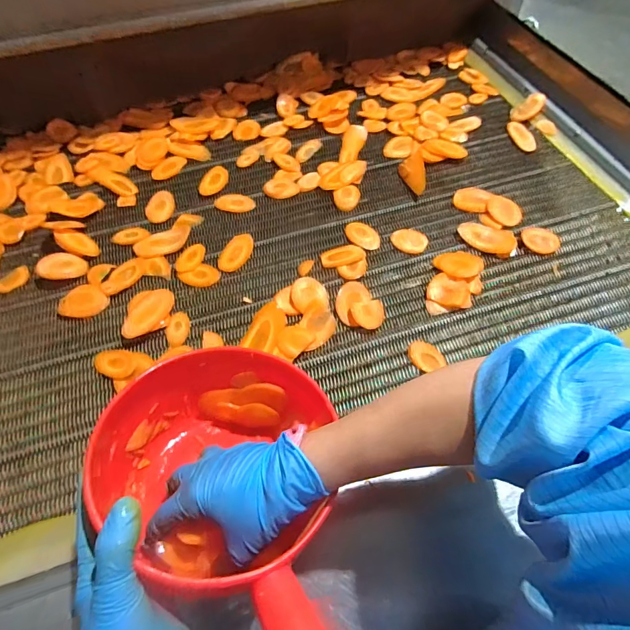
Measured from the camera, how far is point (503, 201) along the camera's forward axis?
0.64m

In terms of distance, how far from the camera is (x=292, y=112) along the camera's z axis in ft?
2.72

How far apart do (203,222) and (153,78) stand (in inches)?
17.34

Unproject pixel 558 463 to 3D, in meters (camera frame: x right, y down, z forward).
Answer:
(0.127, 0.077, 0.195)

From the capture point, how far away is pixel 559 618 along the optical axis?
17.3 cm

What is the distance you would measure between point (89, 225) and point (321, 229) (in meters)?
0.39

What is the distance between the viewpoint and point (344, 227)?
647 millimetres

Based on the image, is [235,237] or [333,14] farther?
[333,14]

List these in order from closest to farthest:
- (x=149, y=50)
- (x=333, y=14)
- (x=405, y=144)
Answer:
1. (x=405, y=144)
2. (x=149, y=50)
3. (x=333, y=14)

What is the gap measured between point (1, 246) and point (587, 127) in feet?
3.51

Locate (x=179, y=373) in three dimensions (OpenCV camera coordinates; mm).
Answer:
(-129, 57, 377)

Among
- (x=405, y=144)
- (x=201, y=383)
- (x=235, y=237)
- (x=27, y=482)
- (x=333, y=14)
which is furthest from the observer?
(x=333, y=14)

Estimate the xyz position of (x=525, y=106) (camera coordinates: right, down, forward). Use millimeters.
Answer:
(438, -433, 794)

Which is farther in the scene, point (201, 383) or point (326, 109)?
point (326, 109)

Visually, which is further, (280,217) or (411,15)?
(411,15)

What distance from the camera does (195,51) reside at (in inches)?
34.95

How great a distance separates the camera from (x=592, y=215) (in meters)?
0.65

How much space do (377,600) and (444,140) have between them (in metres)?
0.75

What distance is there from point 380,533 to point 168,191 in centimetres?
64.2

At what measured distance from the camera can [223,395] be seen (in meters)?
0.41

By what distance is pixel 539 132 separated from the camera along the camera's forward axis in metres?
0.77

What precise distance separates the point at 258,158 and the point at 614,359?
0.69m

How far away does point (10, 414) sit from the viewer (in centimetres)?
50.6
